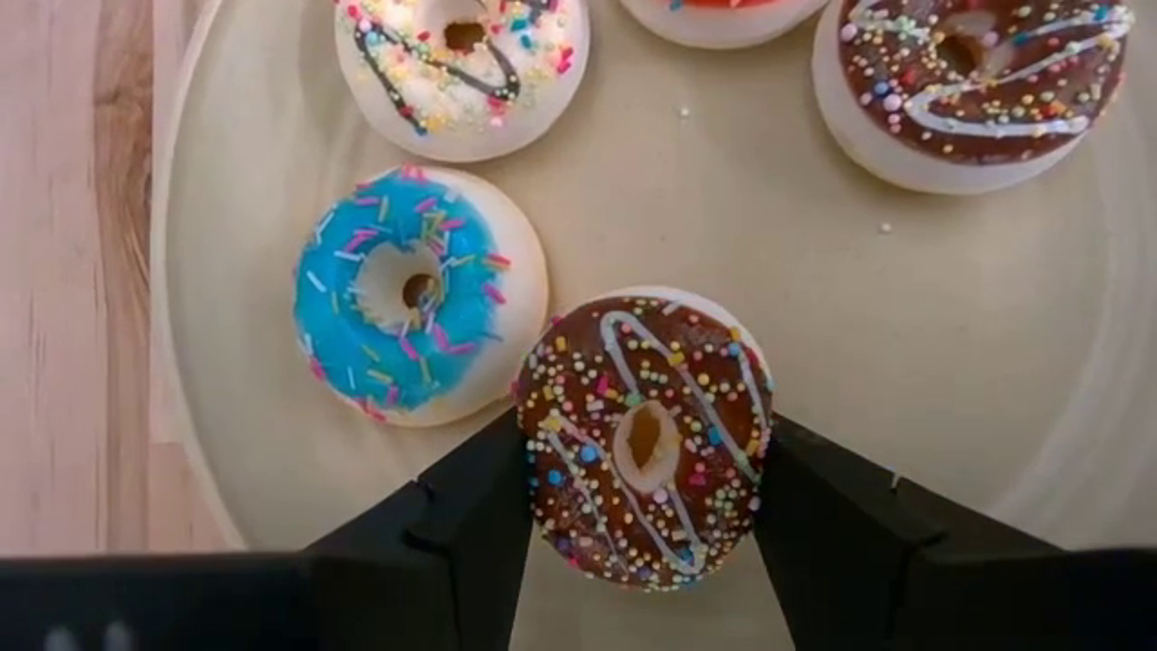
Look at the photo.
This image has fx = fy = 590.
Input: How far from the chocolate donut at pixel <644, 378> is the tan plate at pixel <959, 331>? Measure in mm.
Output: 66
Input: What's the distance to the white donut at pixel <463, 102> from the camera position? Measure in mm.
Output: 113
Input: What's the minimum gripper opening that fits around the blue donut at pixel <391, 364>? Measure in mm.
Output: 43
